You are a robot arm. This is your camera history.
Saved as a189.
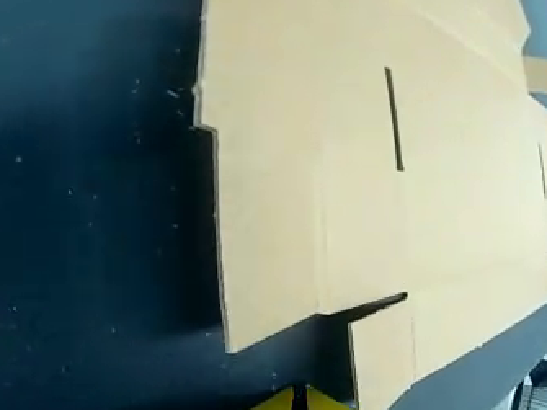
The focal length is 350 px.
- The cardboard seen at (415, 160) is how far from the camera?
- Roughly 132 millimeters from the viewpoint.
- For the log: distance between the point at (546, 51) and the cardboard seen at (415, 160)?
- approx 373 millimeters
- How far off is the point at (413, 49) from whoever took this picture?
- I'd estimate 140 millimeters.
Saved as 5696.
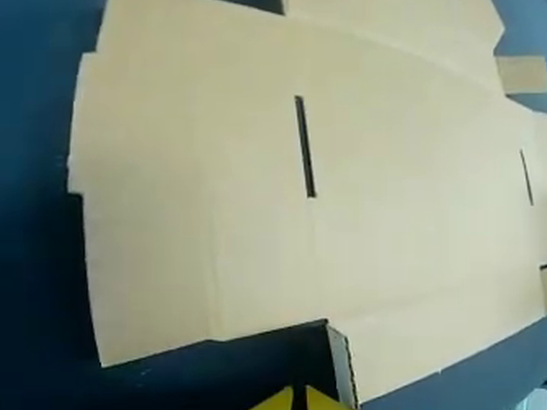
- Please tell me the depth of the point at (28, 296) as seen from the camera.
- About 88 millimeters.
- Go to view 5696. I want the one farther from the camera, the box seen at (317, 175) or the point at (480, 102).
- The point at (480, 102) is further away.
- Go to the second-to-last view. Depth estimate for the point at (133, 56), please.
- Roughly 83 millimeters.
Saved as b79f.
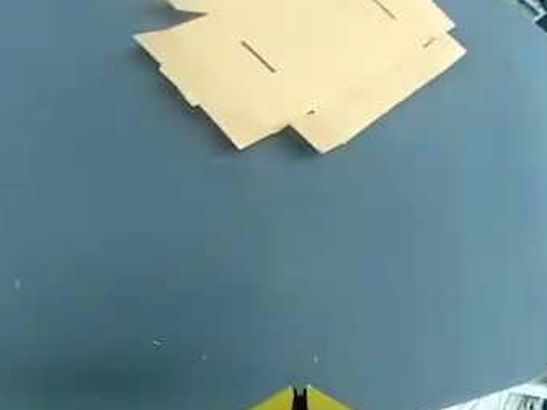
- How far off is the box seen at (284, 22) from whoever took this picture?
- 304 millimeters, roughly.
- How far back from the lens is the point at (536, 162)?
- The depth is 364 millimeters.
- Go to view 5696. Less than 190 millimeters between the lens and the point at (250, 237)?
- Yes
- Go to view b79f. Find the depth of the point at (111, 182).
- Estimated at 222 millimeters.
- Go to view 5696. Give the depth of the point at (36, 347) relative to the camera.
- 85 millimeters or so.
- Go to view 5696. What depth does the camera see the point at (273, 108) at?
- The depth is 135 millimeters.
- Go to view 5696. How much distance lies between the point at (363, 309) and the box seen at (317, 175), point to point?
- I'd say 57 millimeters.
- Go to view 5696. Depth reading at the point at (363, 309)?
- The depth is 132 millimeters.
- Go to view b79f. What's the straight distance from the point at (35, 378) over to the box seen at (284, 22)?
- They're about 361 millimeters apart.
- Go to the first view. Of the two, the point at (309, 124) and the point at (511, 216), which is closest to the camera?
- Closer: the point at (309, 124)
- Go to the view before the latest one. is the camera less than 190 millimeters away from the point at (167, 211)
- Yes
